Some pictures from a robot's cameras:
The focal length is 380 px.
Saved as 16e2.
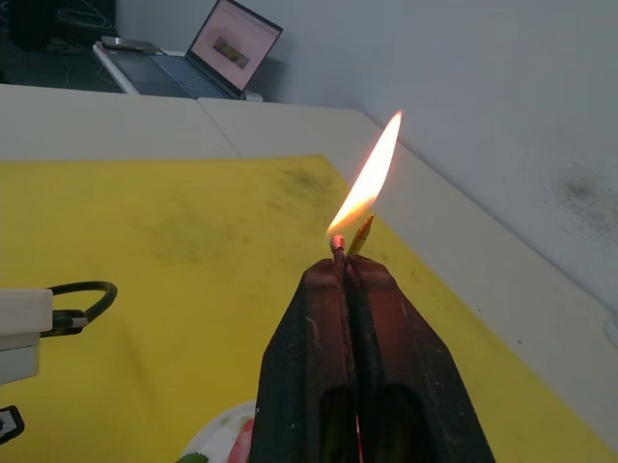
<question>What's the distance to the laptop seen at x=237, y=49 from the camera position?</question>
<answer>~98.0 cm.</answer>
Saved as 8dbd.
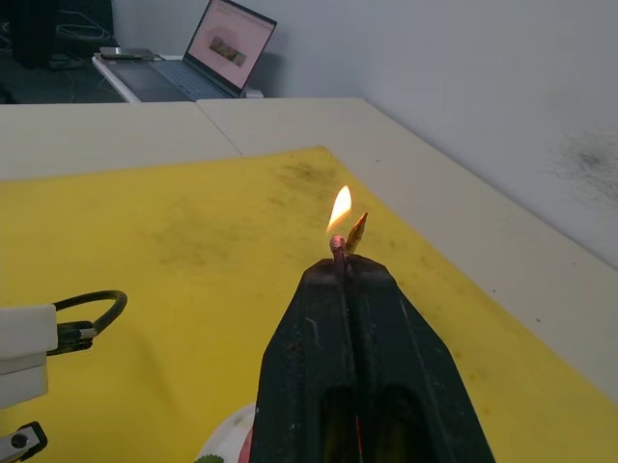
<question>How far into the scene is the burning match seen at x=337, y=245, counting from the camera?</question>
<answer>~10.4 cm.</answer>
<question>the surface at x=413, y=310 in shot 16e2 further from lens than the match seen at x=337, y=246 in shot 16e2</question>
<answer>Nope.</answer>
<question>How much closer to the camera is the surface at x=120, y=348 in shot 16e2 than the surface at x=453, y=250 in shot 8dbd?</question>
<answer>20.3 cm.</answer>
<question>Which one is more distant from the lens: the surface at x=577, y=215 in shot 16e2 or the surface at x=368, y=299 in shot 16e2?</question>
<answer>The surface at x=577, y=215 in shot 16e2.</answer>
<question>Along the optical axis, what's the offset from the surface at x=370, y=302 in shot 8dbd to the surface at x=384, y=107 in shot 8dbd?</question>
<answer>~68.0 cm.</answer>
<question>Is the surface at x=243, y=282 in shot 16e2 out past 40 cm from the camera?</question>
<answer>Nope.</answer>
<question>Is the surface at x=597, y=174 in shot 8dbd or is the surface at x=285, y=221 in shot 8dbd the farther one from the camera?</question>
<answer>The surface at x=597, y=174 in shot 8dbd.</answer>
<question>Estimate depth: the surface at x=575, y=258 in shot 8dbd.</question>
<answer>~49.1 cm.</answer>
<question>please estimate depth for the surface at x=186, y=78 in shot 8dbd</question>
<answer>~99.8 cm.</answer>
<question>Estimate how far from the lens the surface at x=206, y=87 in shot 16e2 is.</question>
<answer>~95.6 cm.</answer>
